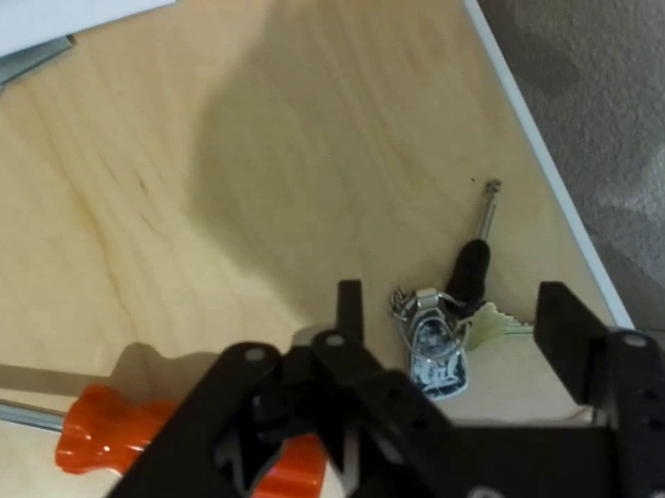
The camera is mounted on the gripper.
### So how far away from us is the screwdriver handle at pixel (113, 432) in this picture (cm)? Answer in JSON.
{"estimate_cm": 16.7}

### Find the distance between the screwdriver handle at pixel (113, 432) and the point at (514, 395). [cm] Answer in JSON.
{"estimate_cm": 16.3}

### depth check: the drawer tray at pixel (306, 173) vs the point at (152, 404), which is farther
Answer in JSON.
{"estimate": "drawer tray at pixel (306, 173)"}

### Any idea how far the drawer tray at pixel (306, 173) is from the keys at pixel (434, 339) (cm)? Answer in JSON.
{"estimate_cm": 8.8}

